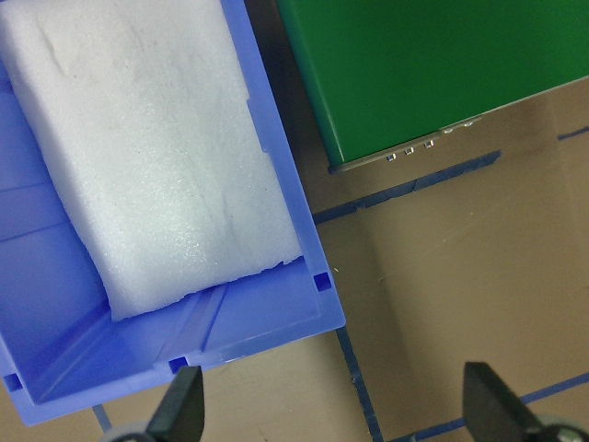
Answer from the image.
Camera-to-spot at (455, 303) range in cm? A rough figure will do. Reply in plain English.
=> The distance from the camera to the spot at (455, 303) comes out to 40 cm.
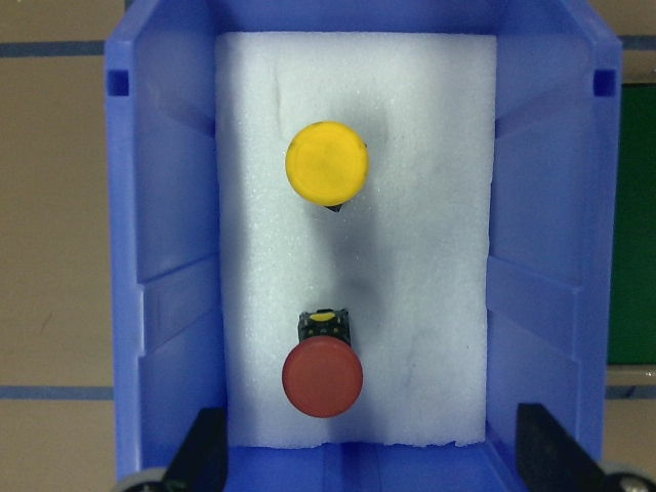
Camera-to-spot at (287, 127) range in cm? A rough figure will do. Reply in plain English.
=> The distance from the camera to the spot at (287, 127) comes out to 29 cm.
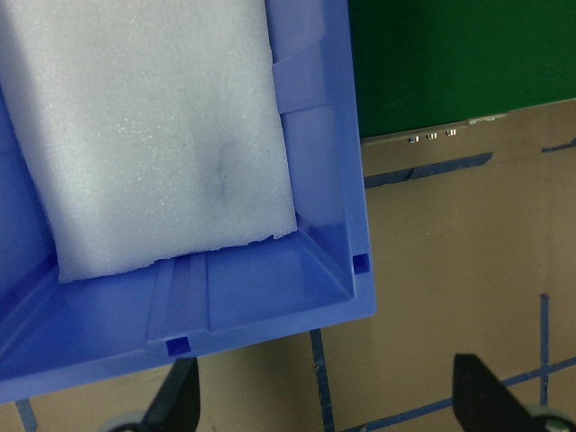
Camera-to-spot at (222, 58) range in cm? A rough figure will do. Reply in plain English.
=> The distance from the camera to the spot at (222, 58) comes out to 28 cm.
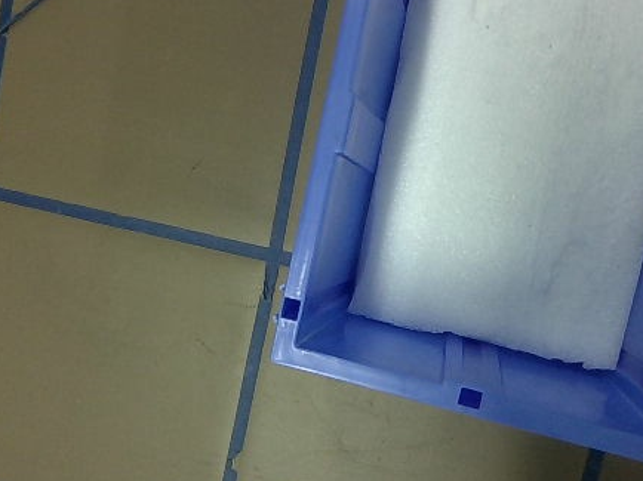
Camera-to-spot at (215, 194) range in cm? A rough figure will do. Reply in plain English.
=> The distance from the camera to the spot at (215, 194) comes out to 50 cm.
